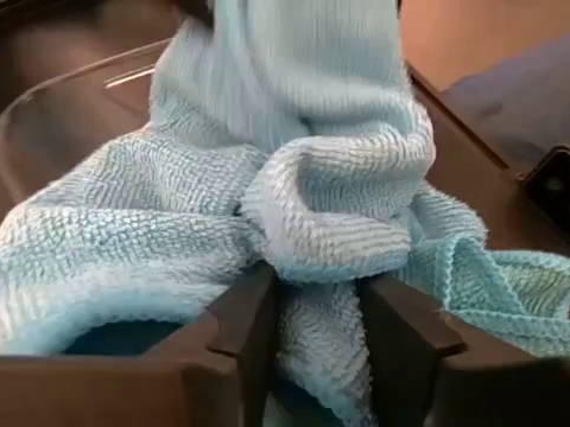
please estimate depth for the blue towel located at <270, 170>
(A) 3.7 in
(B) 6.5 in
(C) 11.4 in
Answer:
(A) 3.7 in
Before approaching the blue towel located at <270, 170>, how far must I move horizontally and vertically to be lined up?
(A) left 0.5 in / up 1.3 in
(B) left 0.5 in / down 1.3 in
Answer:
(A) left 0.5 in / up 1.3 in
